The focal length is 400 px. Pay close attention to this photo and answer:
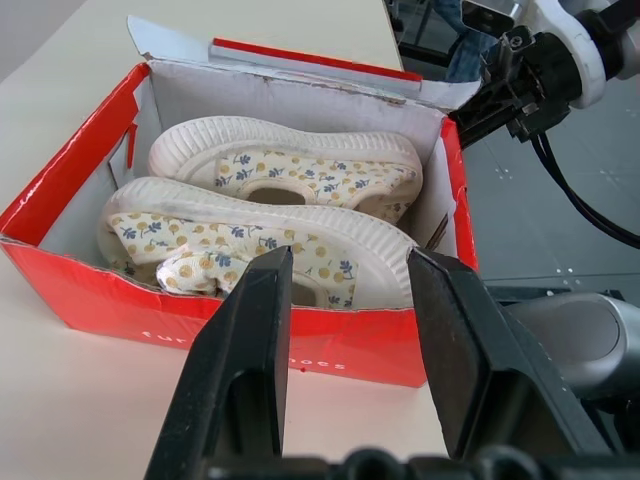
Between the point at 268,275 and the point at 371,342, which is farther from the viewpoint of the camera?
the point at 371,342

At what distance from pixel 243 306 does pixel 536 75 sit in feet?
0.818

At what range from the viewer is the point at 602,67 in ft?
0.766

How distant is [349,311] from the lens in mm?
158

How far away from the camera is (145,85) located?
0.244 meters

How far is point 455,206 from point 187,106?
180 mm

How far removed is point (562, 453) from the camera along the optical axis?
0.198 ft

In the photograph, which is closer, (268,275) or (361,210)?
(268,275)

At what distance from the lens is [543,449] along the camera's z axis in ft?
0.206

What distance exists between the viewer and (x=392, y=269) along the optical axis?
0.174 metres

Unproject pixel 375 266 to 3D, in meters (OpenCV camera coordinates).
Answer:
(0.025, 0.011, 0.174)

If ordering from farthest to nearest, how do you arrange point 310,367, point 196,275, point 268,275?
point 310,367 → point 196,275 → point 268,275

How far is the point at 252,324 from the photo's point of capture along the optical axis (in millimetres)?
68

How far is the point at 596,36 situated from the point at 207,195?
0.248m

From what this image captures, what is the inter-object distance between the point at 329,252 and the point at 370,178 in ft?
0.206

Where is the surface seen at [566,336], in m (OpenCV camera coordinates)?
(0.234, 0.090, 0.369)

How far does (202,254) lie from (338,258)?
0.058 metres

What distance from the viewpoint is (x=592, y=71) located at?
0.231 m

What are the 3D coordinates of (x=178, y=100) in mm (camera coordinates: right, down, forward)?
(-91, -92, 256)

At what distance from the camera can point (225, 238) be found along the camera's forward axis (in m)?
0.182

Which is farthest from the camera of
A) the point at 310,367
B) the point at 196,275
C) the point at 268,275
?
the point at 310,367

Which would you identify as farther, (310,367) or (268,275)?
(310,367)

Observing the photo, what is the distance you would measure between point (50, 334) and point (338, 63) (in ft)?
0.872
